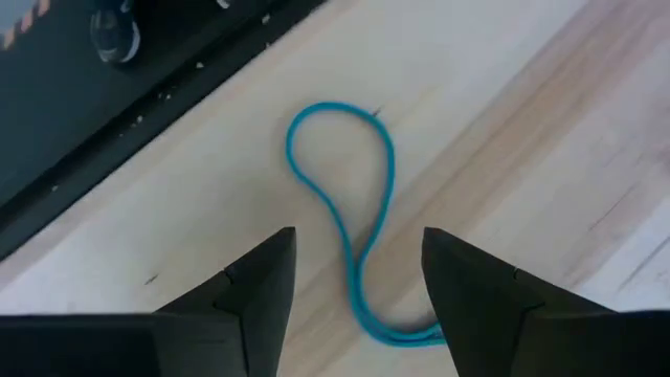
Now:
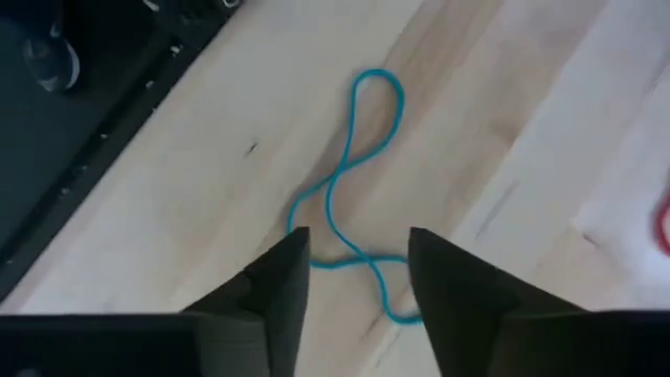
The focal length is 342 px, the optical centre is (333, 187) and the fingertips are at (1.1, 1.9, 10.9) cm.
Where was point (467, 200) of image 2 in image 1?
[617, 236]
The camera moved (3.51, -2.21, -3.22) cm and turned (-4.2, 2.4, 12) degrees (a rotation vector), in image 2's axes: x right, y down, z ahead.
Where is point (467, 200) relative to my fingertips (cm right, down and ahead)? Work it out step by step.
Same point in image 1: (617, 236)
Lens distortion: small
With the camera's turn undone = (617, 236) rotated by (4.2, -2.4, -12) degrees = (595, 153)
Parallax in x = 595 - 467 = 128 px
Pixels from centre = 595 - 333 = 262 px
Depth = (focal length × move right - pixels from centre × move ahead) / parallax = (342 × 3.51 - 262 × (-3.22)) / 128 = (1200.42 - (-843.64)) / 128 = 2044.06 / 128 = 16.0 cm
Right of the camera = (x - centre x) × depth / focal length = (467 - 333) × 16.0 / 342 = 6.3 cm
Down from the camera = (y - centre y) × depth / focal length = (200 - 187) × 16.0 / 342 = 0.6 cm
From the fingertips = (right, down, depth) - fingertips = (6.3, 0.6, 16.0) - (1.1, 1.9, 10.9) = (5.2, -1.3, 5.1) cm
If I closed now, would that point be between the fingertips? no
